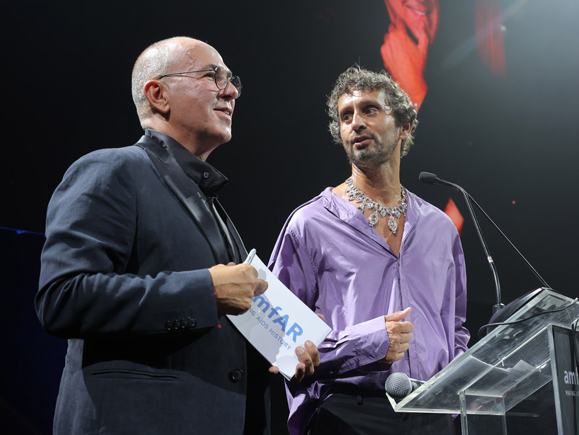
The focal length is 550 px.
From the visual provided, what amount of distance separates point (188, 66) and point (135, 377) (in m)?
0.98

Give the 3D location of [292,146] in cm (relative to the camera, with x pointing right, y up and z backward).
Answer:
(2, 43, -337)

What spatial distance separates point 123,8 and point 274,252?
1559 millimetres

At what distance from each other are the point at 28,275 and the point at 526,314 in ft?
7.27

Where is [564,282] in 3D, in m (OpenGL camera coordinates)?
(1.77, -0.41, -3.51)

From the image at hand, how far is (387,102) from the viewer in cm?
243

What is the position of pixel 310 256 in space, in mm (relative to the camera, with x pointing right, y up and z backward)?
(80, -150, -2114)

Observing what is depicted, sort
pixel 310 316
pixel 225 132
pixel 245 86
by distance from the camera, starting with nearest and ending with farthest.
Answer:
1. pixel 310 316
2. pixel 225 132
3. pixel 245 86

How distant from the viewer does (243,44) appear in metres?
3.17

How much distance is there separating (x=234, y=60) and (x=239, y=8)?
289 millimetres

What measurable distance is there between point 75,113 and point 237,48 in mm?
981

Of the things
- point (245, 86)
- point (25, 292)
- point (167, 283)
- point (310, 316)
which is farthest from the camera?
point (245, 86)

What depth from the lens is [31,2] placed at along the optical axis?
2598 mm

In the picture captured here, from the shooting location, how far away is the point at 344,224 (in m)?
2.16

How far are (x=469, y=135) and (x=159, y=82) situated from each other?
8.27 ft

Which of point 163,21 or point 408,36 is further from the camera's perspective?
point 408,36

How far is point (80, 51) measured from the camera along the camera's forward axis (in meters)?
2.71

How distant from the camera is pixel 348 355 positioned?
1.76 m

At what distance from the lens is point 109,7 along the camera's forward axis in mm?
2786

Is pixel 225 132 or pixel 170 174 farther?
pixel 225 132

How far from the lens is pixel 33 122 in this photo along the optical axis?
2610mm

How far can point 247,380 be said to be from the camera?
144cm

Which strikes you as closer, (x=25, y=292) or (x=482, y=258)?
(x=25, y=292)
